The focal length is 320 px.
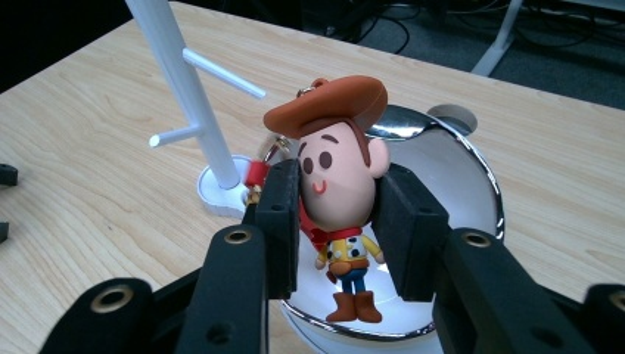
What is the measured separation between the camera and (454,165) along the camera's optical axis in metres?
0.177

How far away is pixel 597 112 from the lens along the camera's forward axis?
308 mm

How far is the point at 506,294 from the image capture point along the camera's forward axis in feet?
0.176

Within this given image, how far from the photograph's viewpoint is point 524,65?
1.353 metres

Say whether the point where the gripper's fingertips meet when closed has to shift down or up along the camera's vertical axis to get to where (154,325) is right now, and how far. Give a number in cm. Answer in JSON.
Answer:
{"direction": "down", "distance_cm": 2.1}

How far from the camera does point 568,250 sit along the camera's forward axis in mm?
231

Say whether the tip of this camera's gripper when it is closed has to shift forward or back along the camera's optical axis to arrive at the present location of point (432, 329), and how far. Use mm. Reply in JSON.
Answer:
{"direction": "forward", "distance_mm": 29}

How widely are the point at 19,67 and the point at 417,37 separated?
148.7 cm

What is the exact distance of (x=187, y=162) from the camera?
323 mm

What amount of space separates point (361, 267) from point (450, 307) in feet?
0.083

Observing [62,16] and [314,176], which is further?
[62,16]

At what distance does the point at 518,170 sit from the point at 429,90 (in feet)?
0.416

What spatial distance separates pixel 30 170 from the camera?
13.40 inches

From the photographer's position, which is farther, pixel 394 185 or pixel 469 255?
pixel 394 185

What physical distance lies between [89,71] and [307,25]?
129.2cm

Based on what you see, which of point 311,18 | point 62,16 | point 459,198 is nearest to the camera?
point 459,198

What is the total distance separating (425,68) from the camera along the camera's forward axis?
377 mm

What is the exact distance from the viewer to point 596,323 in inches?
2.20

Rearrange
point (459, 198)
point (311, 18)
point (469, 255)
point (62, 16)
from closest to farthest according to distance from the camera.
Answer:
1. point (469, 255)
2. point (459, 198)
3. point (62, 16)
4. point (311, 18)

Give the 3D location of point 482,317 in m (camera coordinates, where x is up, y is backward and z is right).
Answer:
(-0.024, -0.053, 0.028)

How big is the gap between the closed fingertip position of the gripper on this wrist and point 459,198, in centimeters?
10.5

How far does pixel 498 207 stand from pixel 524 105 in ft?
0.762

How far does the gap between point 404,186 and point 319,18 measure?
5.116 feet

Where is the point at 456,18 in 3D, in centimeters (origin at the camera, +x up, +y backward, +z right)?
(79.8, -160.6, 72.8)

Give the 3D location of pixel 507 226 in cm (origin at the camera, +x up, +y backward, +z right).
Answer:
(-3.9, -24.7, 15.2)

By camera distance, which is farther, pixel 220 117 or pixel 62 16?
pixel 62 16

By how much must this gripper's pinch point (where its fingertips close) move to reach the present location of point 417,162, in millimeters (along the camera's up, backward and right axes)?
(15, -87, 57)
